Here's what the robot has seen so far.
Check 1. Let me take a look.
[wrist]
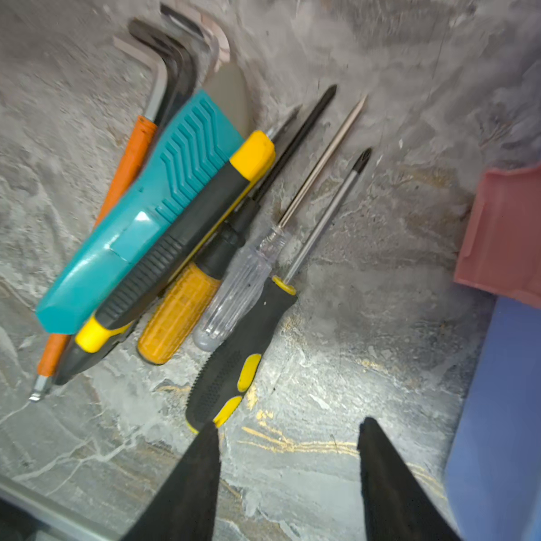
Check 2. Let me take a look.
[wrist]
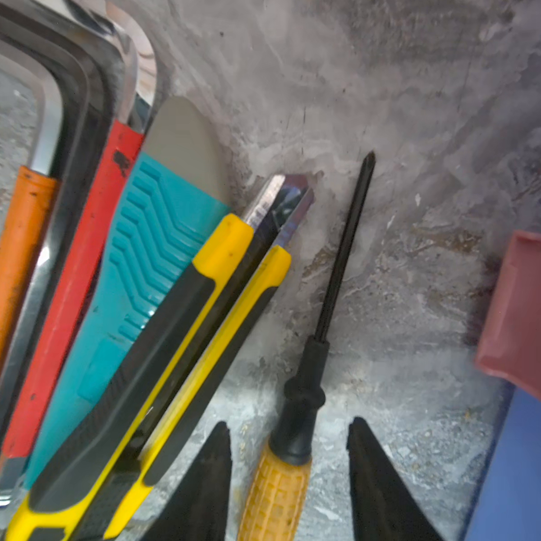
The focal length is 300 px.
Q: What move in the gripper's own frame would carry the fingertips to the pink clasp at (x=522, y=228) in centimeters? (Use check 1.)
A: 9.1 centimetres to the right, then 4.8 centimetres up, then 4.4 centimetres forward
